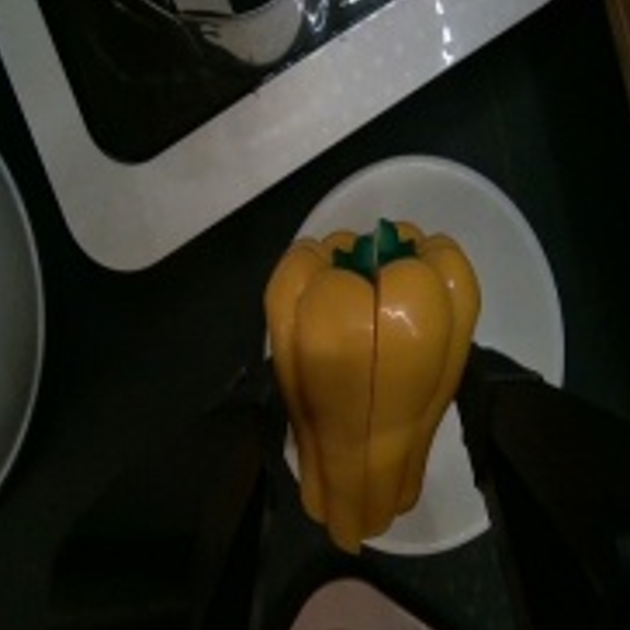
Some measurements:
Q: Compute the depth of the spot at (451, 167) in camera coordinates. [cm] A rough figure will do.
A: 18 centimetres
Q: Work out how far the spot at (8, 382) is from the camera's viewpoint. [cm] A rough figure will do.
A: 17 centimetres
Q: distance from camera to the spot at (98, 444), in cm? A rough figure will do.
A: 19 centimetres
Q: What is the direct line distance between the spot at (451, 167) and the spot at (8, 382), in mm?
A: 147 millimetres
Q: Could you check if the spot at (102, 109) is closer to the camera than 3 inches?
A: No
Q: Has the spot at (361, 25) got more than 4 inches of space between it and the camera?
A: Yes
